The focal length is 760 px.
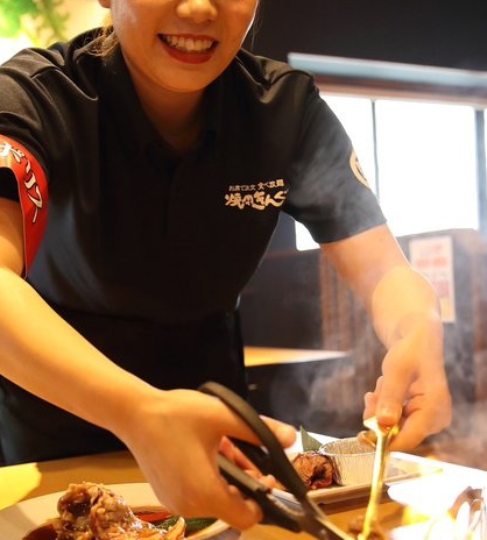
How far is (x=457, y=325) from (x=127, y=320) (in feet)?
7.11

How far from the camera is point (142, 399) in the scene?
2.37 feet

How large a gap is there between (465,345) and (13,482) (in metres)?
2.51

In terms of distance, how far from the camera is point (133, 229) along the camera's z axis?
1454mm

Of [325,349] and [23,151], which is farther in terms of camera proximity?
[325,349]

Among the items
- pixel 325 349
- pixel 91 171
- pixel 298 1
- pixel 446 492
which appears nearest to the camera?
pixel 446 492

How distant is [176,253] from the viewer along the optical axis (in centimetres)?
150

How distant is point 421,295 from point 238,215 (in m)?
0.42

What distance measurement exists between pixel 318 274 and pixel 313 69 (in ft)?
8.10

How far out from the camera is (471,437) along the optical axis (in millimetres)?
3373

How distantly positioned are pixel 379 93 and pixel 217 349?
4.98m

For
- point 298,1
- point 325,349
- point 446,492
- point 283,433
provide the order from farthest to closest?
point 298,1, point 325,349, point 446,492, point 283,433

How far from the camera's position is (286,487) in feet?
2.18

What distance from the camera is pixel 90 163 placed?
4.46 ft

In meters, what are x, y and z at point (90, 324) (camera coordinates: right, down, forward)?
(-0.32, 0.11, 1.57)

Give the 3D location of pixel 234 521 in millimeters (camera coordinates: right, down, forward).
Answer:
(-8, 228, 692)

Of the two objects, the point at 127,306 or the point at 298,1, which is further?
the point at 298,1

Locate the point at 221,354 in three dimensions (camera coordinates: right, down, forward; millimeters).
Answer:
(-48, 188, 1697)

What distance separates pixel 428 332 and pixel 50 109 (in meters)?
0.71

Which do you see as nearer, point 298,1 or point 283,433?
point 283,433

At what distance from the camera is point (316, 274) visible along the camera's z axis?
3.93 meters

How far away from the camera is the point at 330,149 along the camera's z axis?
1.55m

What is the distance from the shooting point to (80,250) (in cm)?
143
